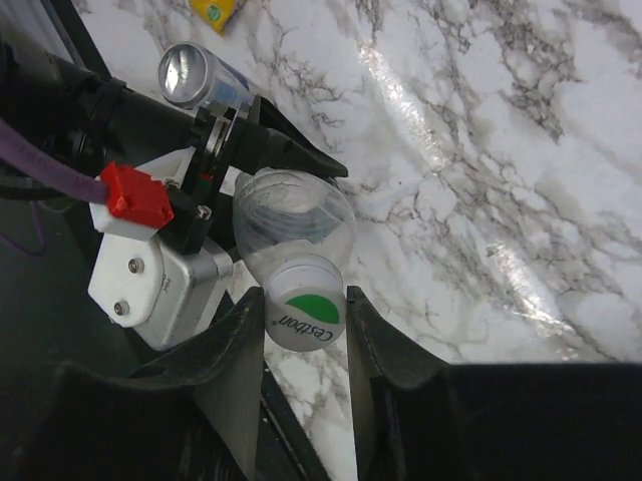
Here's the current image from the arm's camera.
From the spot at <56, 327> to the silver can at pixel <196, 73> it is 17.3 in.
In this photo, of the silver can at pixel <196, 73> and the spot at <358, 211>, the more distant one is the spot at <358, 211>.
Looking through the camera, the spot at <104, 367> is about 20.7 in away.
